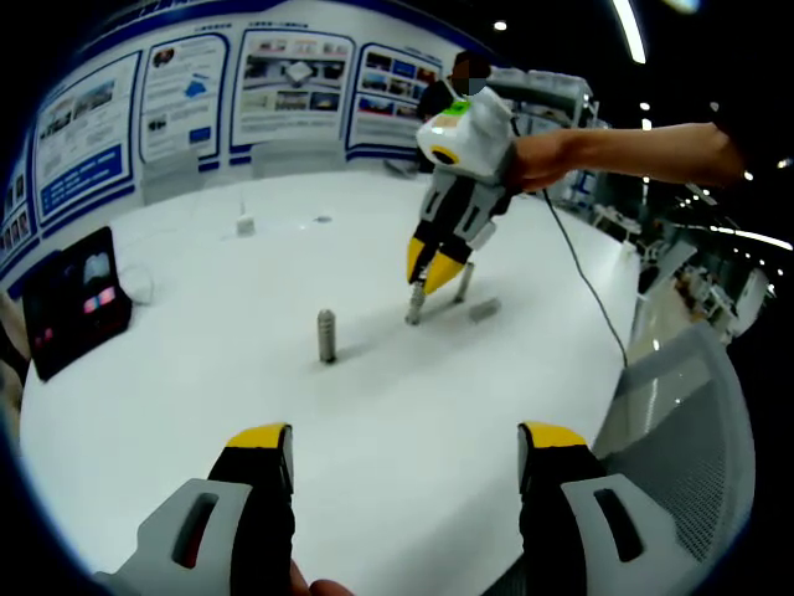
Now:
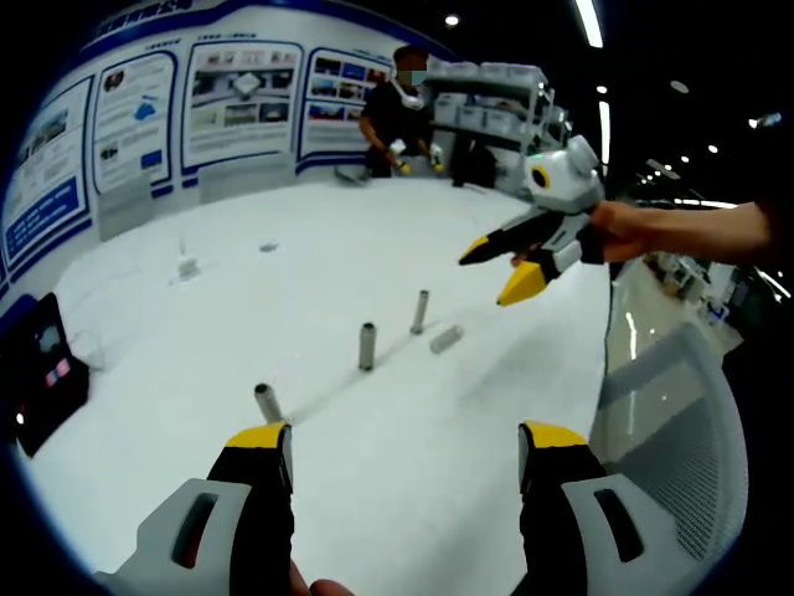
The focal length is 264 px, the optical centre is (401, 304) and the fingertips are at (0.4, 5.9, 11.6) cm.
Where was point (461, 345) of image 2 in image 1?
[497, 318]
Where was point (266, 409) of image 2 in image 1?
[321, 338]
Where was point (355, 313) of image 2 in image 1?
[398, 281]
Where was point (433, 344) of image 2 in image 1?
[472, 313]
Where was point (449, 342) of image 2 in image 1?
[487, 313]
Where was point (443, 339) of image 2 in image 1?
[482, 310]
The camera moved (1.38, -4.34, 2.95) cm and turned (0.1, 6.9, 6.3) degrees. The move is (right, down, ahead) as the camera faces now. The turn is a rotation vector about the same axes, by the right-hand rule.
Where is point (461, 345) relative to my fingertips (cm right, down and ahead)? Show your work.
In image 1: (497, 318)
Lens distortion: small
Corrected for the turn = (497, 318) rotated by (-0.1, -6.9, -6.3) degrees = (463, 309)
Shift in y = 309 - 345 = -36 px
Pixels from centre = 309 - 304 = 5 px
Depth = (focal length * move down - pixels from centre * move ahead) / shift = (264 * (-4.34) - 5 * 2.95) / (-36) = (-1145.76 - 14.75) / (-36) = -1160.51 / (-36) = 32.2 cm
Right of the camera ~ 7.5 cm
Down from the camera ~ 5.1 cm
From the fingertips = (right, down, depth) - fingertips = (7.5, 5.1, 32.2) - (0.4, 5.9, 11.6) = (7.1, -0.8, 20.6) cm
If I closed now, would that point be between the fingertips? no
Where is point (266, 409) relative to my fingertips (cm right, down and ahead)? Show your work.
In image 1: (321, 338)
Lens distortion: too large to triangulate
Depth ~ 16.9 cm
Right of the camera ~ -10.2 cm
Down from the camera ~ 7.9 cm
From the fingertips = (right, down, depth) - fingertips = (-10.2, 7.9, 16.9) - (0.4, 5.9, 11.6) = (-10.6, 2.0, 5.3) cm
If I closed now, would that point be between the fingertips? no
